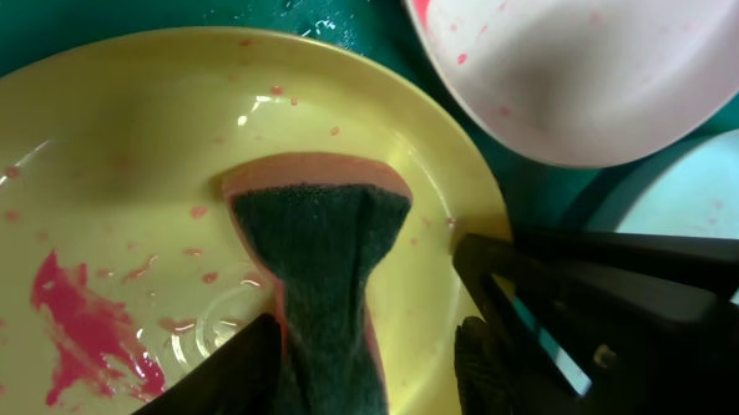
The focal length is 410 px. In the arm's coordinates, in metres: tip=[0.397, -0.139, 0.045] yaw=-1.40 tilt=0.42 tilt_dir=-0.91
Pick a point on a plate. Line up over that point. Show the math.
Plate: pixel (116, 286)
Going straight down, the gripper lands at: (345, 302)
Offset right in the picture: about -0.060 m
Offset up in the picture: about -0.001 m
Picture right, in the arm's axes = (cos(yaw), sin(yaw)) = (cos(-1.40), sin(-1.40)) = (0.170, -0.985)
Picture up, in the arm's axes = (-sin(yaw), cos(yaw)) = (0.985, 0.170)
Move = offset right * picture right + offset up * picture up = -0.060 * (0.170, -0.985) + (-0.001) * (0.985, 0.170) = (-0.011, 0.059) m
Target = tip + move = (0.397, -0.139) + (-0.011, 0.059) = (0.386, -0.080) m
Length of the move = sqrt((-0.011)^2 + 0.059^2) = 0.060 m
Lined up already (within 0.02 m)? 0.060 >= 0.02, so no
